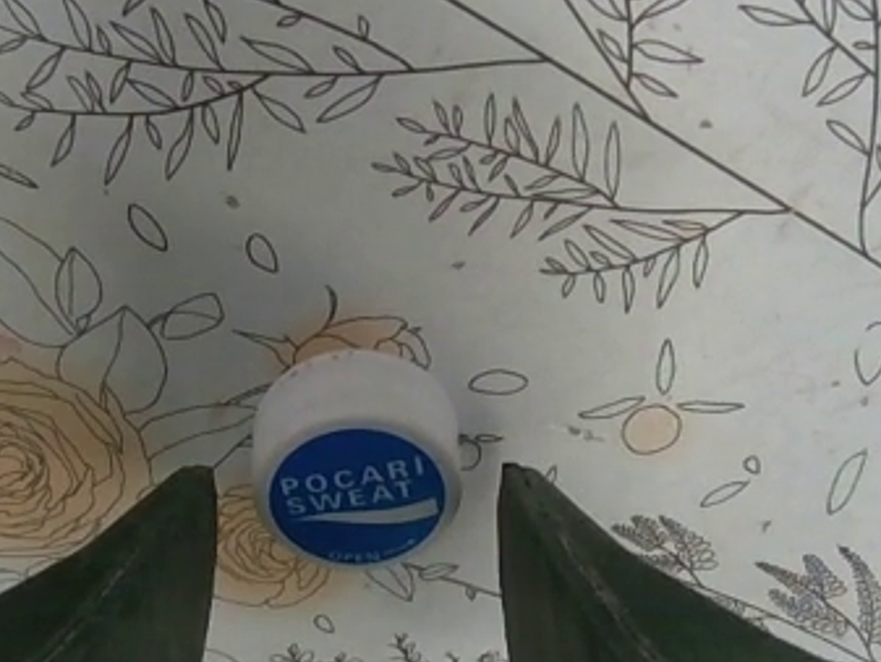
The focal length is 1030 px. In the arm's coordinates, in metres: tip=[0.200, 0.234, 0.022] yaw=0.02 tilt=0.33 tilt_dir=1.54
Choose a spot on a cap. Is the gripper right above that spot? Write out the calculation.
Cap: at (356, 425)
Going straight down, the gripper lands at: (357, 489)
Error right in the picture ~ 0.000 m
Error up in the picture ~ 0.019 m
Picture right, in the arm's axes = (cos(yaw), sin(yaw)) = (cos(0.02), sin(0.02)) = (1.000, 0.020)
Picture up, in the arm's axes = (-sin(yaw), cos(yaw)) = (-0.020, 1.000)
Move = error right * picture right + error up * picture up = 0.000 * (1.000, 0.020) + 0.019 * (-0.020, 1.000) = (0.000, 0.019) m
New position = tip + move = (0.200, 0.234) + (0.000, 0.019) = (0.200, 0.253) m
Length of the move = sqrt(0.000**2 + 0.019**2) = 0.019 m
Lined up (within 0.02 m)? 0.019 < 0.02, so yes
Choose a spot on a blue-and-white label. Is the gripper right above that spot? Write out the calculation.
Blue-and-white label: at (356, 495)
Going straight down, the gripper lands at: (357, 489)
Error right in the picture ~ 0.000 m
Error up in the picture ~ 0.009 m
Picture right, in the arm's axes = (cos(yaw), sin(yaw)) = (cos(0.02), sin(0.02)) = (1.000, 0.020)
Picture up, in the arm's axes = (-sin(yaw), cos(yaw)) = (-0.020, 1.000)
Move = error right * picture right + error up * picture up = 0.000 * (1.000, 0.020) + 0.009 * (-0.020, 1.000) = (0.000, 0.009) m
New position = tip + move = (0.200, 0.234) + (0.000, 0.009) = (0.200, 0.243) m
Length of the move = sqrt(0.000**2 + 0.009**2) = 0.009 m
Lined up (within 0.02 m)? 0.009 < 0.02, so yes
